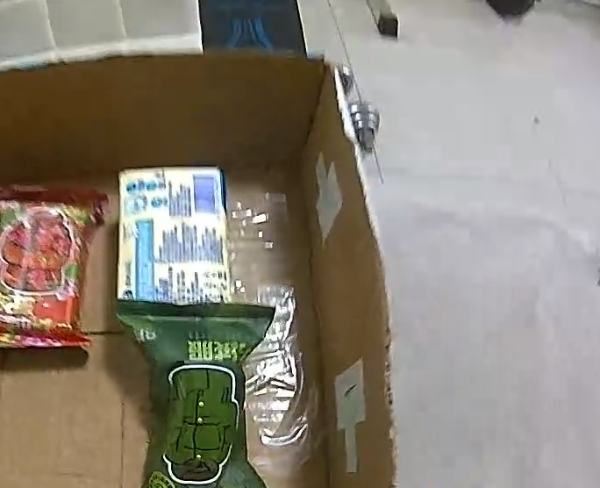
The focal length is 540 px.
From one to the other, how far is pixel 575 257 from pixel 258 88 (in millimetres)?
264

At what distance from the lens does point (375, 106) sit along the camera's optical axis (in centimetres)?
142.5

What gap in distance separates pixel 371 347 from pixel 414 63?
1.511 meters

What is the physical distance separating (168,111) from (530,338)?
0.874ft

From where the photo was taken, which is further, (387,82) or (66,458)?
(387,82)

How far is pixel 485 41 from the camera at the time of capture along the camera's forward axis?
1726 mm

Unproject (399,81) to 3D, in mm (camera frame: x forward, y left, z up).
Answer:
(1506, -300, 474)

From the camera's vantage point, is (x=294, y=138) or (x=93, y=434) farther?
(x=294, y=138)

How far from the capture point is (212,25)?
1.270 m

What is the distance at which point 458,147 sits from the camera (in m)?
1.405

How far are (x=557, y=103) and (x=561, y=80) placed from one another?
162mm

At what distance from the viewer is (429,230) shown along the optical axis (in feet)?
1.181

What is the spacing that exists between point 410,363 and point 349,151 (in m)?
0.131

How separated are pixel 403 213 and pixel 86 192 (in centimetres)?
20.5

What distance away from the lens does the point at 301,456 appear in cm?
26.6

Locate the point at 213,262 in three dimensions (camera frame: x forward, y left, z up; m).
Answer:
(0.259, 0.042, -0.009)

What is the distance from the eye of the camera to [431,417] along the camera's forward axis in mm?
293

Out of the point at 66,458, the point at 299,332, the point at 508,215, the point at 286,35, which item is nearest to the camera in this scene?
the point at 66,458

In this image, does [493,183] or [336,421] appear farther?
[493,183]

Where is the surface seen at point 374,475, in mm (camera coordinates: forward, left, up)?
(204, -33, -91)

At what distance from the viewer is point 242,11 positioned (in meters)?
1.308

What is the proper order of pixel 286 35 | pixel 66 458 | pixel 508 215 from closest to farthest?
pixel 66 458 < pixel 508 215 < pixel 286 35

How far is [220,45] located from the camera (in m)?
1.243
